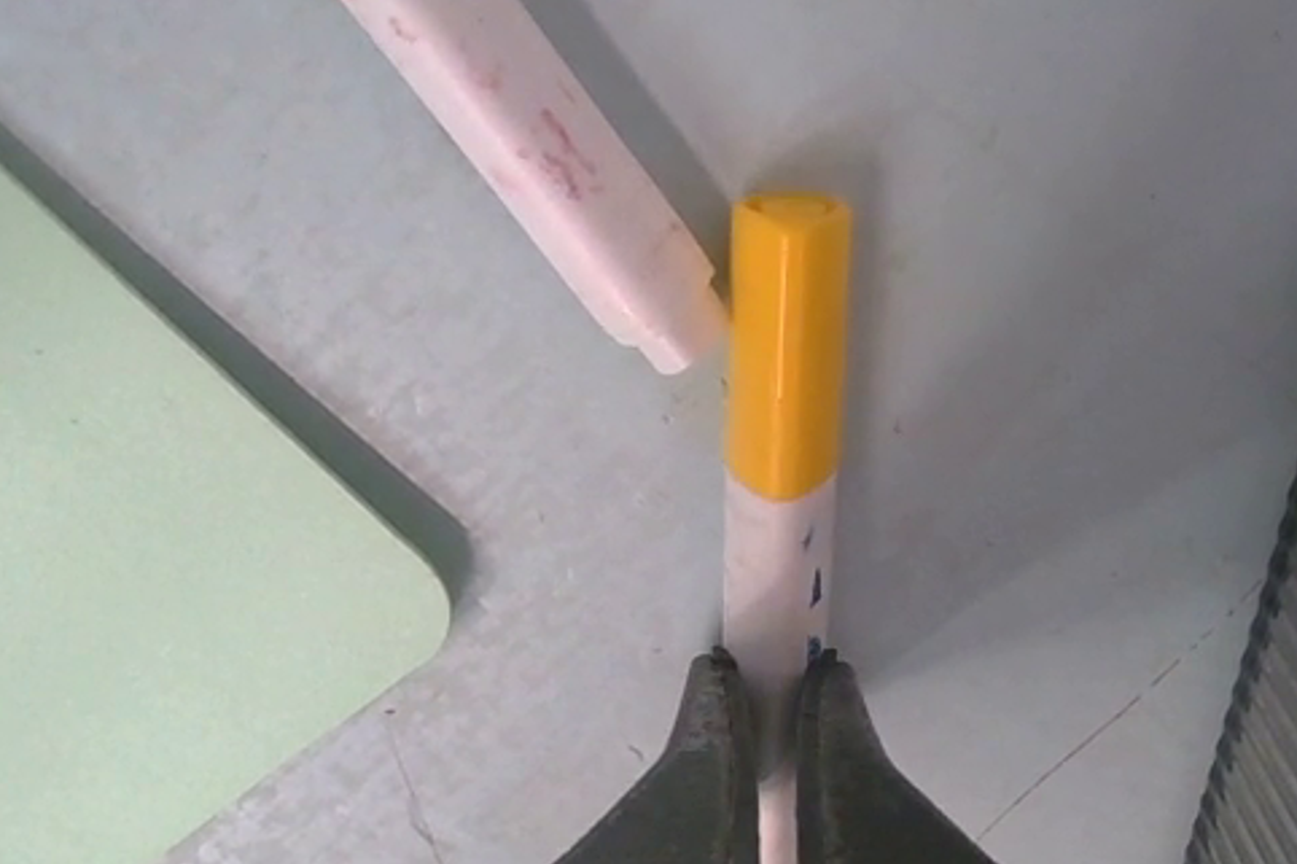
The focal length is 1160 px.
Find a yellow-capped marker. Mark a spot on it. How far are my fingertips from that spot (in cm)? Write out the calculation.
Where the fingertips would meet: pixel (780, 679), depth ≈ 14.9 cm
Yellow-capped marker: pixel (795, 224), depth ≈ 11.3 cm
Forward = object depth − fingertip depth = 11.3 − 14.9 = -3.6 cm
Right of the fingertips ≈ 0.2 cm
Down from the fingertips ≈ -4.8 cm
Distance = √(forward² + right² + down²) = √((-3.6)² + 0.2² + (-4.8)²) = 6.0 cm
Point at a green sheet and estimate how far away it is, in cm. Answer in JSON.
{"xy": [25, 598], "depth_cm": 14.0}
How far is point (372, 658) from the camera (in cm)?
14.4
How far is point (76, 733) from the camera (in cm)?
15.0
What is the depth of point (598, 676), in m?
0.151
